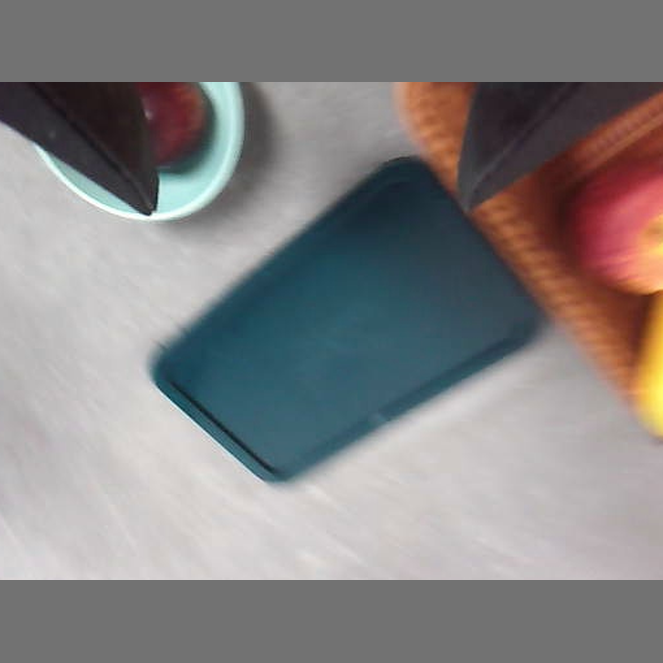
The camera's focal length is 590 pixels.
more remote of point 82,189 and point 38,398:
point 38,398
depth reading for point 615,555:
52.4 centimetres
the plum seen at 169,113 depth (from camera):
31.6 centimetres
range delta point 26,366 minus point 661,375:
12.8 centimetres
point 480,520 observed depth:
51.8 centimetres
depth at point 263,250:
40.6 centimetres
